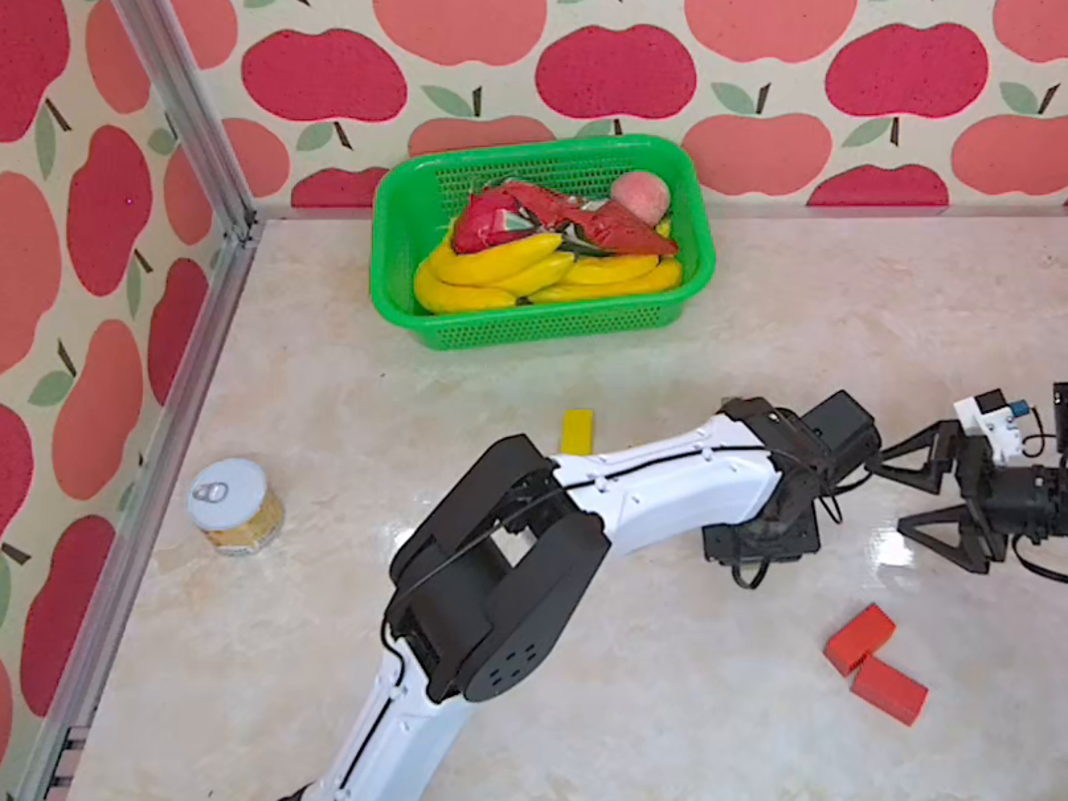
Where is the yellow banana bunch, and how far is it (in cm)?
(512, 273), 106.4 cm
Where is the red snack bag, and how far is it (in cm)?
(518, 212), 109.9 cm
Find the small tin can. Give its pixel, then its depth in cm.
(232, 501), 91.8 cm
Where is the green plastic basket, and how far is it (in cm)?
(421, 189), 115.3 cm
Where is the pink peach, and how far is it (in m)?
(646, 192), 1.156 m
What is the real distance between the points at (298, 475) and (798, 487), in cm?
56.7
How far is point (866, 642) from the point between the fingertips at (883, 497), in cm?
13.1
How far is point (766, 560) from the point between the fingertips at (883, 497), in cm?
14.1
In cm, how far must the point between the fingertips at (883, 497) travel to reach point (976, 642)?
16.2
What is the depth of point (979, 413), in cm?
88.2
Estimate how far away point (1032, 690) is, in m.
0.85
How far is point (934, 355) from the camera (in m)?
1.10
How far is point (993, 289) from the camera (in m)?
1.16
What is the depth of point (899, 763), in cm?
82.6
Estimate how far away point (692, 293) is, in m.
1.05
